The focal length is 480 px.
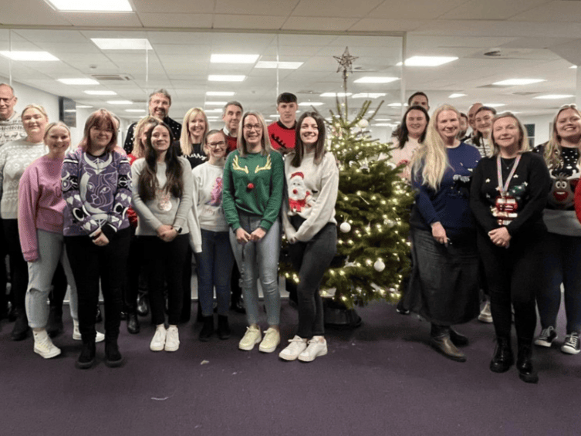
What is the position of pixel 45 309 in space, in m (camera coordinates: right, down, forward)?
(-1.68, 0.62, 3.15)

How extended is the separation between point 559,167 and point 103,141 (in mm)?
2999

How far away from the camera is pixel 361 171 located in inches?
138

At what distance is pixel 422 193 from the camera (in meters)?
3.32

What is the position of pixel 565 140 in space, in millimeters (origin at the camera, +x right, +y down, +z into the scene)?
(1838, -526, 3410)

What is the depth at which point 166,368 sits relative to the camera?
3.01 metres

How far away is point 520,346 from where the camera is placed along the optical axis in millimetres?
3101

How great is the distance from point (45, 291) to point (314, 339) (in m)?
1.83

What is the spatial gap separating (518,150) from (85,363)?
2996 mm

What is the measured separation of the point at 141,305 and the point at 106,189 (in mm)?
1552

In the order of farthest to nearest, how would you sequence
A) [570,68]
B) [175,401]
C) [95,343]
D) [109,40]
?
[570,68], [109,40], [95,343], [175,401]

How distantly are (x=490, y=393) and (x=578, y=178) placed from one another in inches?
61.2

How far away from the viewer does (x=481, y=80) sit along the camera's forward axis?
34.3 feet

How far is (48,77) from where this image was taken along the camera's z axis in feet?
26.9

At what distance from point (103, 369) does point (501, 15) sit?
5227 millimetres

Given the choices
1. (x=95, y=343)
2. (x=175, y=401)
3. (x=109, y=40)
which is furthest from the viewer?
(x=109, y=40)

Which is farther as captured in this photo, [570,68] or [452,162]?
[570,68]

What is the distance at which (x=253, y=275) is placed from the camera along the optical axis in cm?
336

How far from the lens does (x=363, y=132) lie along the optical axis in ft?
11.9

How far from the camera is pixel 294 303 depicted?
439 cm

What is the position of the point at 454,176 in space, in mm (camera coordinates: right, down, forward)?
(1054, -271, 3213)

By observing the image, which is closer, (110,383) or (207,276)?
(110,383)

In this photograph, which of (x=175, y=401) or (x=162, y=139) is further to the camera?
(x=162, y=139)
